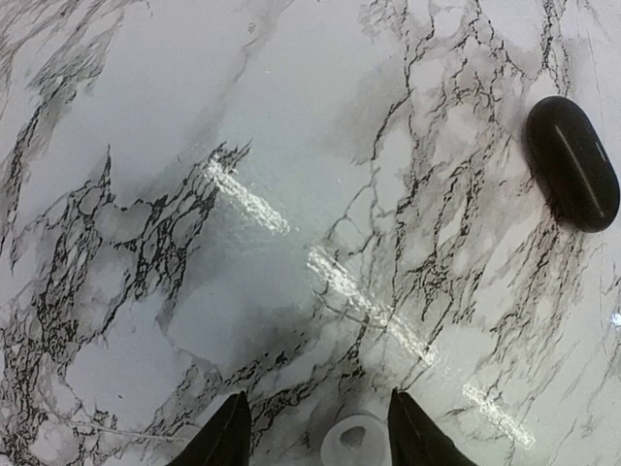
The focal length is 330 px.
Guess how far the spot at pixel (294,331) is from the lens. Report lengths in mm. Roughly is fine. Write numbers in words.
one hundred thirteen millimetres
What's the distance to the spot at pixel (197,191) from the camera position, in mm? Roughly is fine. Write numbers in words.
one hundred twelve millimetres
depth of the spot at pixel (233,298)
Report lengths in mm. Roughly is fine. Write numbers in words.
one hundred twelve millimetres
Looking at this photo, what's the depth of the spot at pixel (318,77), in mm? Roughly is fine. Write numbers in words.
one hundred nineteen millimetres
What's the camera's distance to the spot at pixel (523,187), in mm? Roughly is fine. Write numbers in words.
one hundred twenty-five millimetres
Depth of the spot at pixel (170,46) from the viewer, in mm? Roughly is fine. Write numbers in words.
one hundred fourteen millimetres
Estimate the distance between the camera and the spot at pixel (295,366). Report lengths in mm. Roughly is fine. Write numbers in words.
one hundred twelve millimetres
